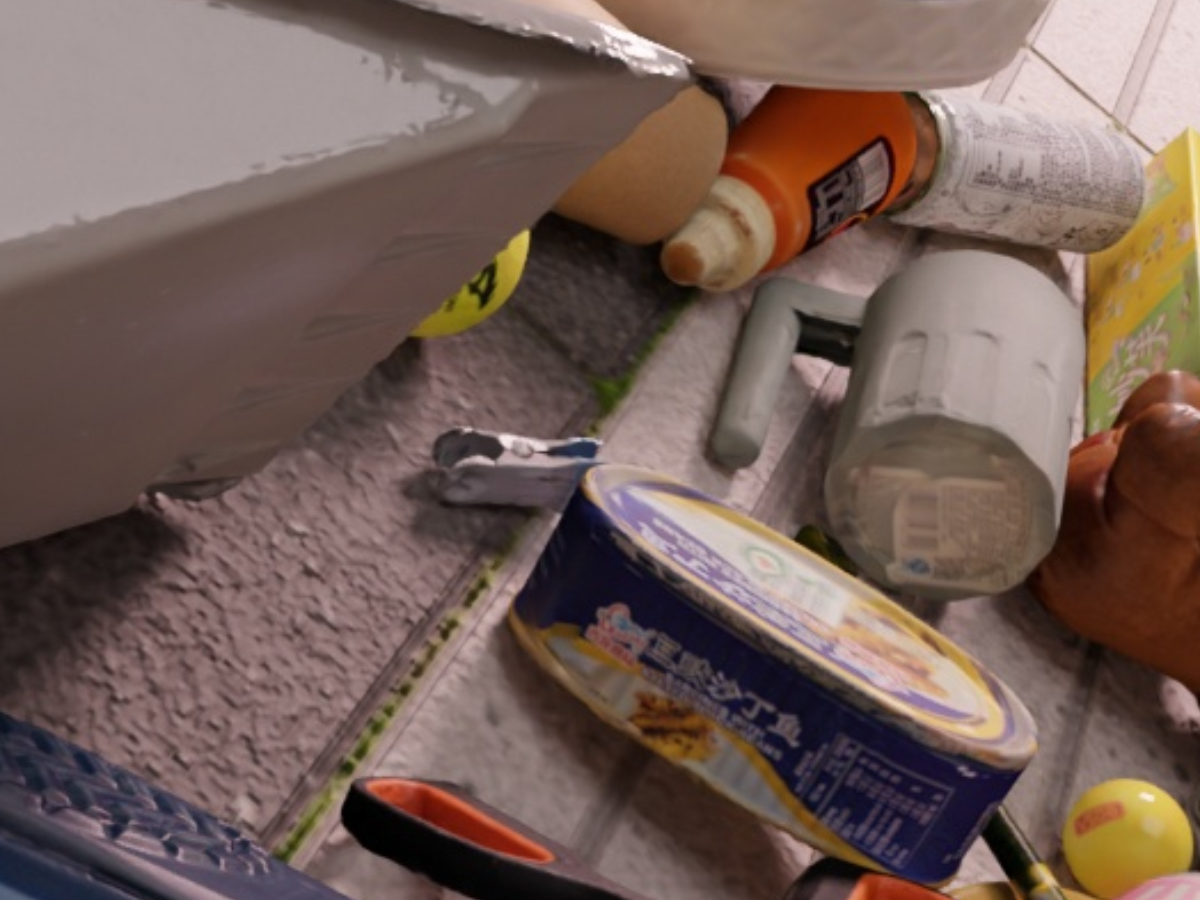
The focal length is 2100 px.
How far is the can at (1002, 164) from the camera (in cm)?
91.7
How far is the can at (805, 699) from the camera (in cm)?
59.2
